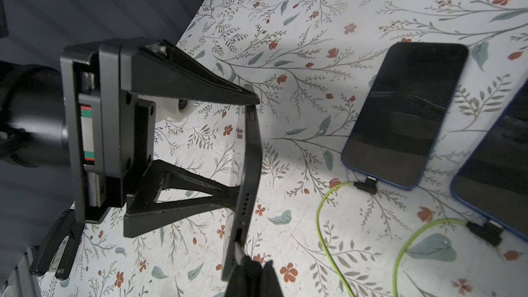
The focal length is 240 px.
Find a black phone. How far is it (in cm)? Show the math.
Pixel: (389, 144)
Opposite edges: (376, 178), (430, 43)
Size in the image = √((430 − 376)² + (178 − 43)²) = 145 px
Actual size ≈ 14.7 cm
Distance from the camera = focal length × actual size ÷ size in the image = 240 × 14.7 ÷ 145 = 24.3 cm
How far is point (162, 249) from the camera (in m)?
0.32
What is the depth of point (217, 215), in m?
0.30
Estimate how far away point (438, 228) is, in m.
0.19
